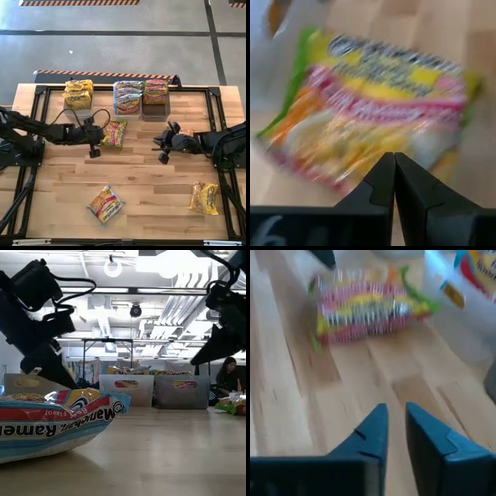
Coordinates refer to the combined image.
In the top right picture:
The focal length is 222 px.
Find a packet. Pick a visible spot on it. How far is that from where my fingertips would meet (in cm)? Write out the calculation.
Where the fingertips would meet: pixel (396, 163), depth ≈ 11.0 cm
Packet: pixel (368, 108), depth ≈ 13.6 cm
Ahead = object depth − fingertip depth = 13.6 − 11.0 = 2.6 cm
Right of the fingertips ≈ -1.5 cm
Down from the fingertips ≈ -2.9 cm
Straight-line distance = √(ahead² + right² + down²) = √(2.6² + (-1.5)² + (-2.9)²) = 4.2 cm
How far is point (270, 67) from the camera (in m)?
0.160
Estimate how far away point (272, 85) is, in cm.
16.9
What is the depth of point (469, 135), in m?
0.150
